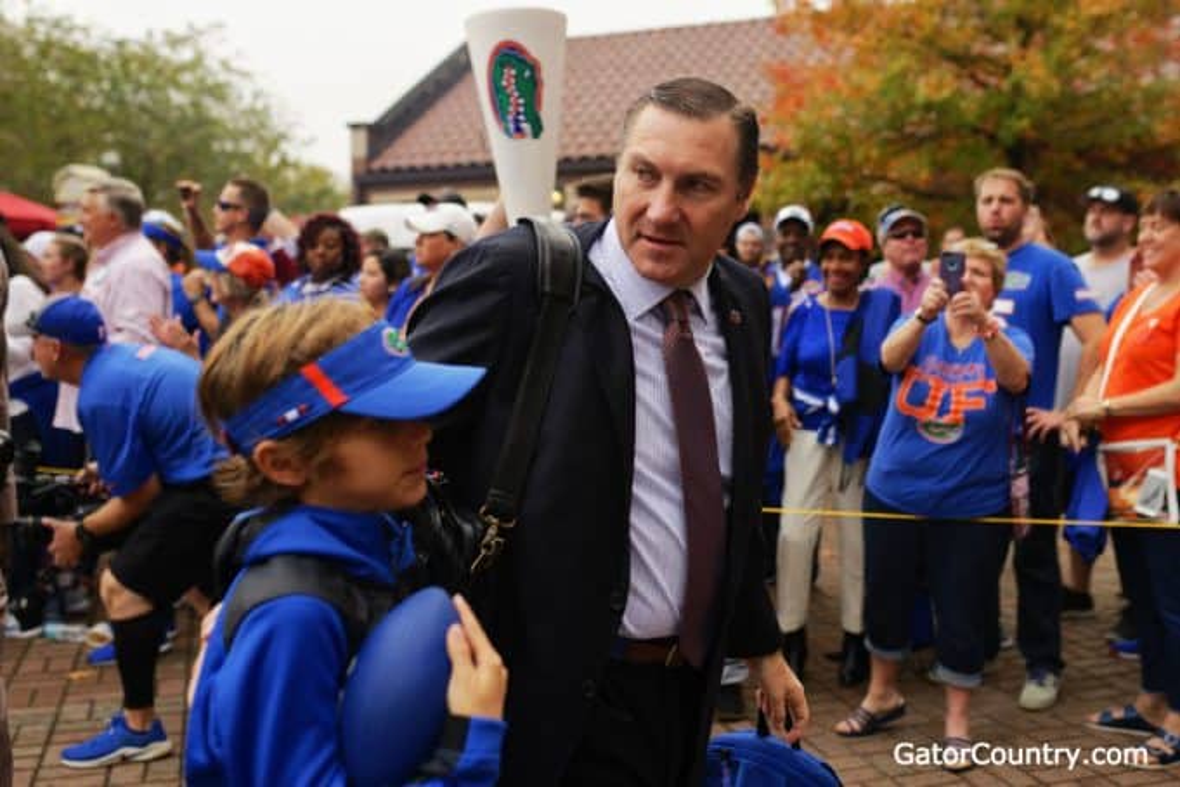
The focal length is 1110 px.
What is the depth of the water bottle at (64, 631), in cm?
647.9
